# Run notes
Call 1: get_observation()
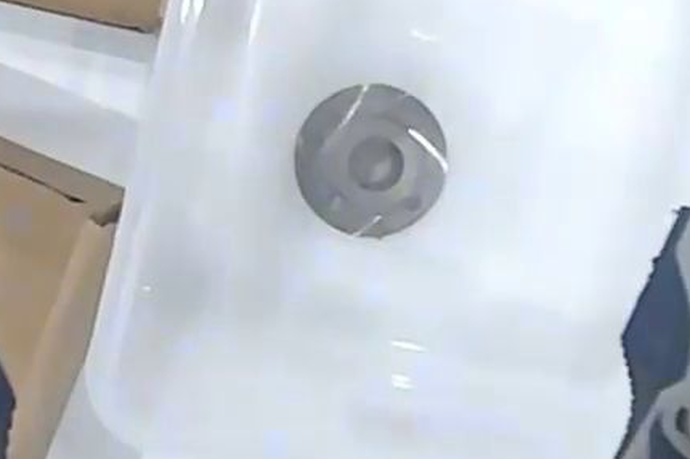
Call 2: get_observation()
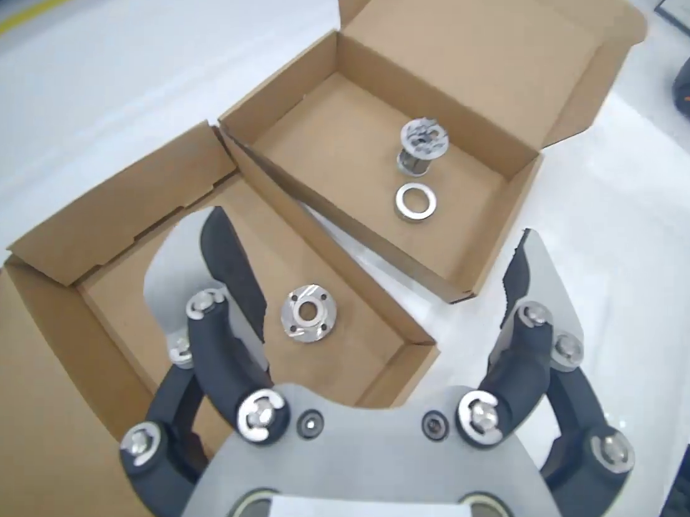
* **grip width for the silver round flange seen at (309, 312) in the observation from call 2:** 58 mm
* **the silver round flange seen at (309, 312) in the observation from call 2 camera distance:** 308 mm
